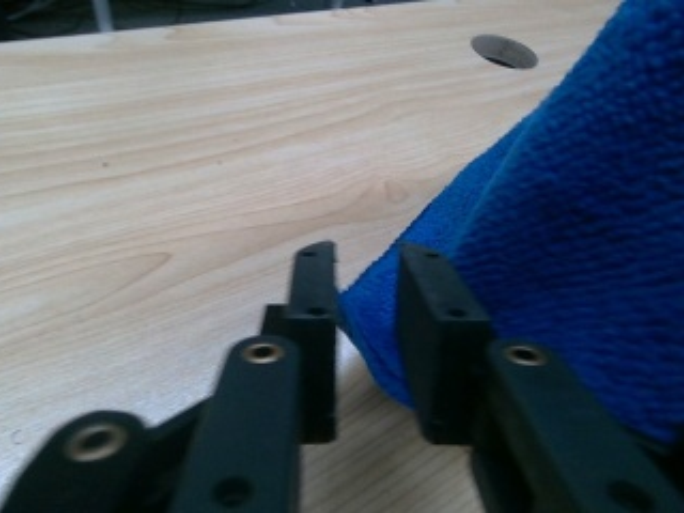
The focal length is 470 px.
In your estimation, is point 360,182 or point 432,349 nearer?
point 432,349

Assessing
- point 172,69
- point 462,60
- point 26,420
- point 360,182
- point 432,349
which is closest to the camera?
point 432,349

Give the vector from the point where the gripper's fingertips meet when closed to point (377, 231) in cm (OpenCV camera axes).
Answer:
(1.0, -1.8, 8.5)

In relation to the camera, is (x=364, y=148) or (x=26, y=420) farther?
(x=364, y=148)

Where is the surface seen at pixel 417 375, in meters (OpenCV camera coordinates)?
(0.014, 0.022, 0.087)

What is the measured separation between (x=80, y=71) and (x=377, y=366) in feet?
0.731

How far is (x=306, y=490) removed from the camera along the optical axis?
0.424 ft

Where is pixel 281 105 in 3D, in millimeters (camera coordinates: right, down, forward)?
(-33, -81, 247)

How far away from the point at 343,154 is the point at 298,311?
0.161m

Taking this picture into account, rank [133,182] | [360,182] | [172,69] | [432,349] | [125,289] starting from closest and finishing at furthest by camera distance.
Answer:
[432,349] < [125,289] < [133,182] < [360,182] < [172,69]

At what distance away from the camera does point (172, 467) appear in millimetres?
64

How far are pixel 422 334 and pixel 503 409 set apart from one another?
0.068 ft

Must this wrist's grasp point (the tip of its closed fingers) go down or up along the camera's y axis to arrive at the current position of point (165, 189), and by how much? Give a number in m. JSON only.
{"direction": "up", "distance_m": 0.036}

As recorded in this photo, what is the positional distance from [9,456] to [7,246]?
0.253 ft

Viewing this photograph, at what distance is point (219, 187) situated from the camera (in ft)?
0.655

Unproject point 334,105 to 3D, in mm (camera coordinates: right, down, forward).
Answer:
(-5, -83, 256)

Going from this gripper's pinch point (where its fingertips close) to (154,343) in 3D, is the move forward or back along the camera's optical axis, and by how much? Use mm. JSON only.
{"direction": "forward", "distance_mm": 34}

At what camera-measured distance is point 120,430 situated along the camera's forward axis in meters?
0.061

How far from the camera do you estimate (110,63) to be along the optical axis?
0.246m

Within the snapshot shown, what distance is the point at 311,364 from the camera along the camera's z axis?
78mm

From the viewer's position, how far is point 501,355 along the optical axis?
0.072 metres

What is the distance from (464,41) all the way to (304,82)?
14.4 cm

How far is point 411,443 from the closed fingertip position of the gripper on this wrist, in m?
0.060

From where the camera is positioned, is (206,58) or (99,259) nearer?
(99,259)

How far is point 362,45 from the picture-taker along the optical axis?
308mm

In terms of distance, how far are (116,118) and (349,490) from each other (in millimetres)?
192

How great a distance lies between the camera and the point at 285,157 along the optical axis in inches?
8.67
